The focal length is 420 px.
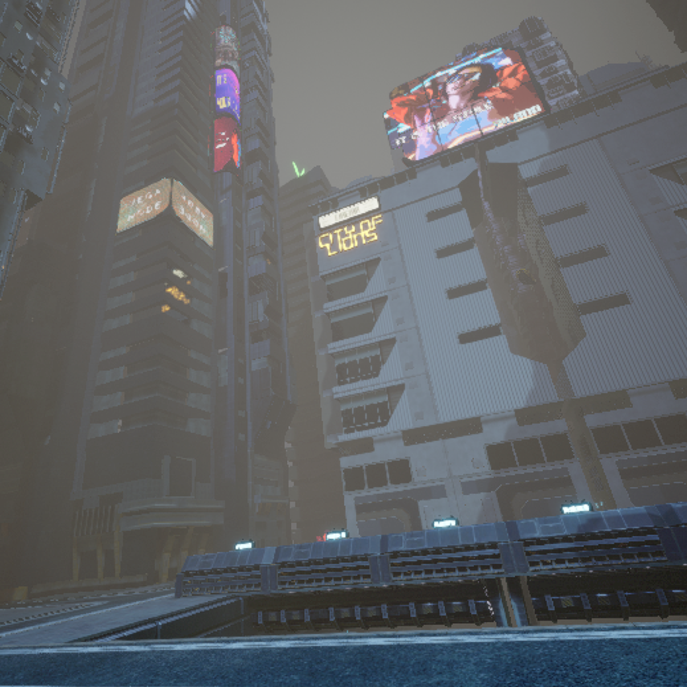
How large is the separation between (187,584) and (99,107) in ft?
214

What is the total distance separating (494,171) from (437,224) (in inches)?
437

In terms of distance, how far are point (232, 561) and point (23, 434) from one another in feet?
96.9

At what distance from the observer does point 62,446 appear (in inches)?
1574

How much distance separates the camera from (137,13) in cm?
6998

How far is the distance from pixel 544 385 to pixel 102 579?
44.9 metres

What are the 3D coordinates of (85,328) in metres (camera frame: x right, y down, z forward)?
(-28.54, -1.69, 45.43)

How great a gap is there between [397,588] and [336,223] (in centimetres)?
5056

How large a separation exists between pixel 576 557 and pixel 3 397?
47.0 metres

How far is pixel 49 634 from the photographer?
51.3 ft

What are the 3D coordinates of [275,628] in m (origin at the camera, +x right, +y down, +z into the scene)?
(-3.53, 14.57, 22.06)

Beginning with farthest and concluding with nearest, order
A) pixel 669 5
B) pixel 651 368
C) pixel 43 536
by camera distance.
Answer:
1. pixel 669 5
2. pixel 651 368
3. pixel 43 536

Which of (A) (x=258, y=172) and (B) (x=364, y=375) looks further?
(A) (x=258, y=172)

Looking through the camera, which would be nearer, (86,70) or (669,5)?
(669,5)

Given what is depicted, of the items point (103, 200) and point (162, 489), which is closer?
point (162, 489)

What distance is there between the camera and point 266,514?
155ft

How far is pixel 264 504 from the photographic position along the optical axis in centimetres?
4665

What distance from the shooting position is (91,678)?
30.2ft

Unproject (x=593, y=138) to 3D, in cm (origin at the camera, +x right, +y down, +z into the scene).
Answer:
(3029, -2509, 5224)

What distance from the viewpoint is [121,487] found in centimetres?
3774

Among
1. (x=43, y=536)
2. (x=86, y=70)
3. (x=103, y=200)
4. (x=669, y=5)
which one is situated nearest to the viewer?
(x=43, y=536)

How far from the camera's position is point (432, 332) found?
5109 cm

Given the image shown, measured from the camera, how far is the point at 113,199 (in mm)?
54156
